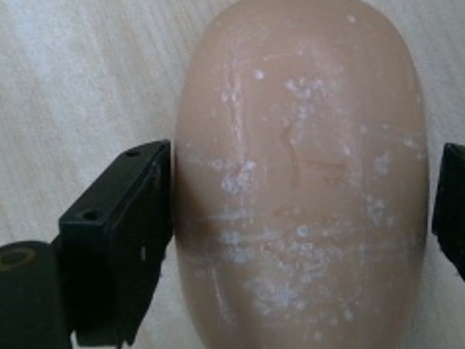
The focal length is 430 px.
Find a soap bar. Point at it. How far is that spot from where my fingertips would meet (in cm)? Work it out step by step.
Where the fingertips would meet: at (295, 161), depth ≈ 11.2 cm
Soap bar: at (301, 163), depth ≈ 7.5 cm
Forward = object depth - fingertip depth = 7.5 - 11.2 = -3.7 cm
Right of the fingertips ≈ -0.2 cm
Down from the fingertips ≈ -0.2 cm
Total distance = sqrt(forward^2 + right^2 + down^2) = sqrt((-3.7)^2 + (-0.2)^2 + (-0.2)^2) = 3.7 cm
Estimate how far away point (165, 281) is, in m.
0.116
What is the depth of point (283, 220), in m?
0.075
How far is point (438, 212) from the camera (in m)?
0.092
